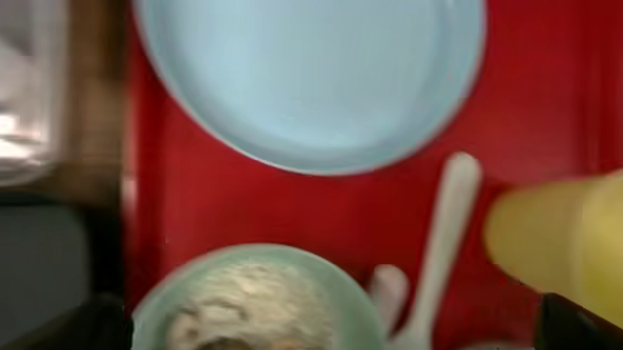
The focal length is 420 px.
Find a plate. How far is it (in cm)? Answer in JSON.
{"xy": [313, 29], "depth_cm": 24.0}
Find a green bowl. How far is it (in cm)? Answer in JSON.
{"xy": [327, 277], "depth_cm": 23.7}
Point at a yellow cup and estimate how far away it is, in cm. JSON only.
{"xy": [617, 250], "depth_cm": 21.5}
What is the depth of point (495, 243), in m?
0.254
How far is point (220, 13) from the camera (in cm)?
22.8
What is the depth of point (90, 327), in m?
0.081
